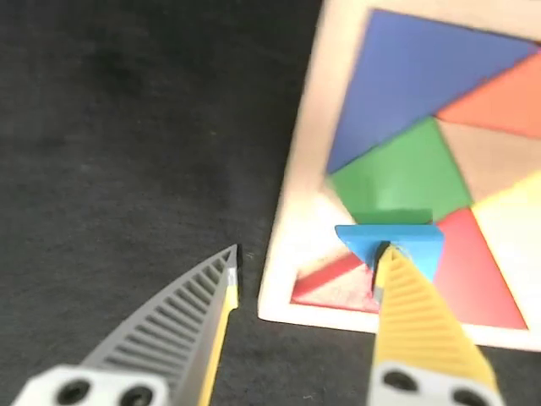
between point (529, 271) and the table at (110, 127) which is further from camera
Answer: point (529, 271)
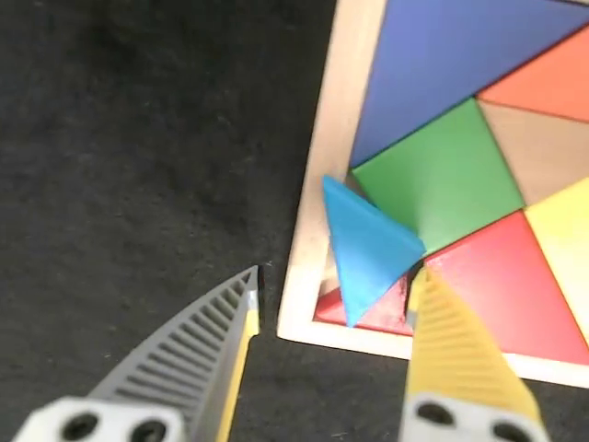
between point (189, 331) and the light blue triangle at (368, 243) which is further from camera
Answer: light blue triangle at (368, 243)
